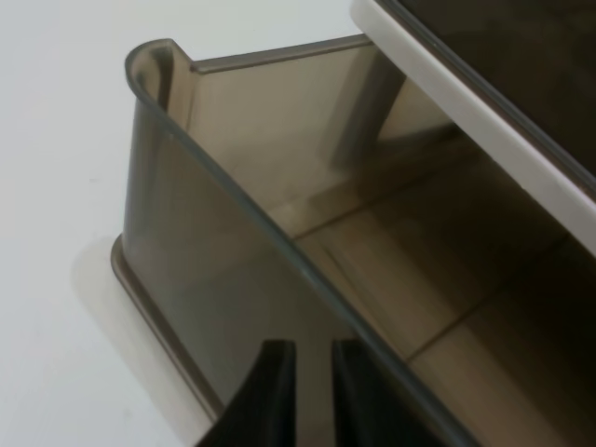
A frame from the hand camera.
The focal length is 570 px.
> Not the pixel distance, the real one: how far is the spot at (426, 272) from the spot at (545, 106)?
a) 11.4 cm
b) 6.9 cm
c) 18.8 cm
a
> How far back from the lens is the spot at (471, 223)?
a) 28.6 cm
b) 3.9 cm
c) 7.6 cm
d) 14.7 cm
a
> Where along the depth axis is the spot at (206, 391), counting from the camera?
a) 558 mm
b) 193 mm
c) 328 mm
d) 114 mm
b
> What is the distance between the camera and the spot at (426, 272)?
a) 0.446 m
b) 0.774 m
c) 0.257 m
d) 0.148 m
c
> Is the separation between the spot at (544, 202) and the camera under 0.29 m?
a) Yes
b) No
a
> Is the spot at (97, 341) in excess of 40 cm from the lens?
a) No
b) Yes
a
